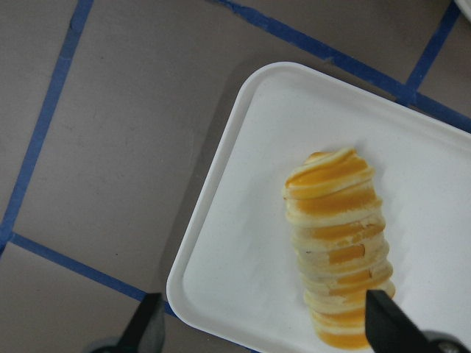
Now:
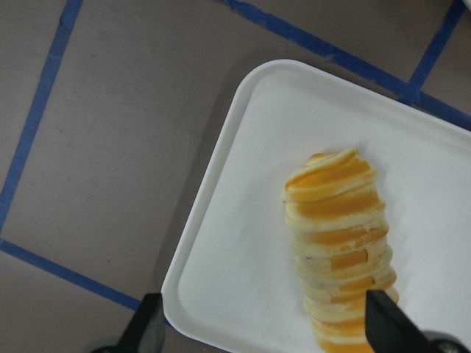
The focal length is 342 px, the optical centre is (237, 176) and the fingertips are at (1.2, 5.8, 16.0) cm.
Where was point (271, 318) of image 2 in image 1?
[273, 310]
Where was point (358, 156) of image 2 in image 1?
[356, 154]
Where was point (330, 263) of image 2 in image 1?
[329, 257]
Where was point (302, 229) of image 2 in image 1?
[301, 224]
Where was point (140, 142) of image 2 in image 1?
[146, 140]
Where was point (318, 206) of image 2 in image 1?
[317, 203]
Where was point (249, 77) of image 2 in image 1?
[251, 79]
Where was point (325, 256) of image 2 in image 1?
[324, 250]
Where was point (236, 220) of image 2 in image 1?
[239, 216]
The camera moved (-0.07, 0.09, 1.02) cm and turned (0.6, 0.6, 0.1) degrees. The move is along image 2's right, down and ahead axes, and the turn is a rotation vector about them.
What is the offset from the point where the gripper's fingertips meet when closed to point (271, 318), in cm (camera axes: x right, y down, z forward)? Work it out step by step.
In image 1: (273, 310)
Lens distortion: small
Without the rotation = (273, 310) rotated by (-0.6, -0.6, -0.1) degrees = (270, 314)
Parallax in y = 314 - 318 = -4 px, too small to triangulate
Depth ≈ 27.3 cm
Right of the camera = (x - centre x) · depth / focal length = (271 - 237) · 27.3 / 342 = 2.7 cm
Down from the camera = (y - centre y) · depth / focal length = (318 - 176) · 27.3 / 342 = 11.3 cm
From the fingertips = (right, down, depth) - fingertips = (2.7, 11.3, 27.3) - (1.2, 5.8, 16.0) = (1.5, 5.5, 11.3) cm
Between the fingers? no
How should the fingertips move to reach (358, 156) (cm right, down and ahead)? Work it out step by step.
In image 1: (356, 154)
Lens distortion: small
Without the rotation = (356, 154) rotated by (-0.6, -0.6, -0.1) degrees = (352, 157)
Parallax in x = 352 - 358 = -6 px, too small to triangulate
Depth ≈ 22.8 cm
Right of the camera = (x - centre x) · depth / focal length = (358 - 237) · 22.8 / 342 = 8.1 cm
Down from the camera = (y - centre y) · depth / focal length = (156 - 176) · 22.8 / 342 = -1.3 cm
From the fingertips = (right, down, depth) - fingertips = (8.1, -1.3, 22.8) - (1.2, 5.8, 16.0) = (6.9, -7.1, 6.8) cm
Between the fingers? no
